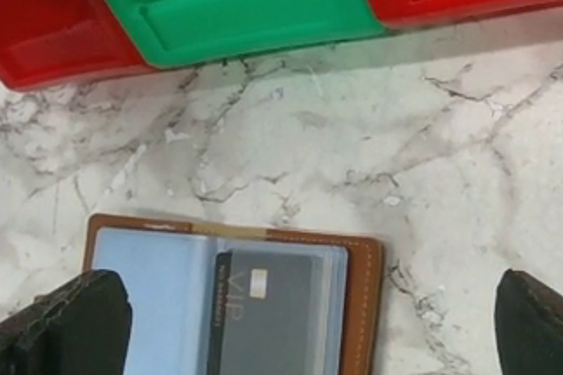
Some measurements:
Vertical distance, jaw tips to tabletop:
113 mm
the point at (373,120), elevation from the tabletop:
0 mm
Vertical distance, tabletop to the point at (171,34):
40 mm
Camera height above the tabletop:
229 mm
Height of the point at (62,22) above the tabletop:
48 mm
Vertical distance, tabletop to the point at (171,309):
15 mm
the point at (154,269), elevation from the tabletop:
16 mm
